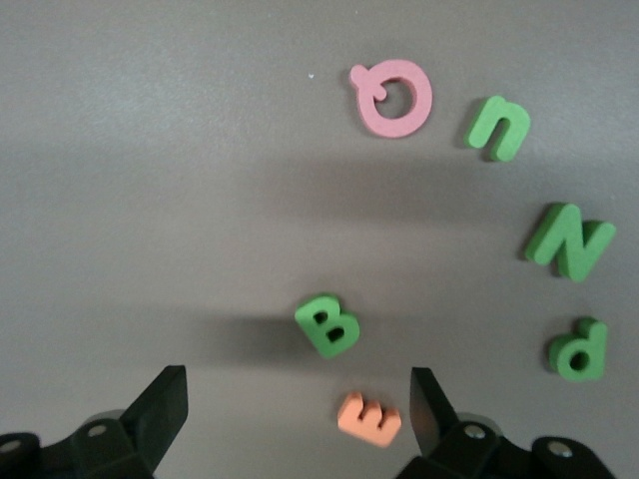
Please tell me the depth of the point at column 587, row 202 as seen from the camera. Roughly is fine. Spell it out.
seven inches
Estimate the true distance between the point at column 587, row 202 and the point at column 214, row 393. Roughly is fine. Spell it out.
nine inches
quick check: the point at column 240, row 384 or the point at column 578, row 148 closer to cam?
the point at column 578, row 148
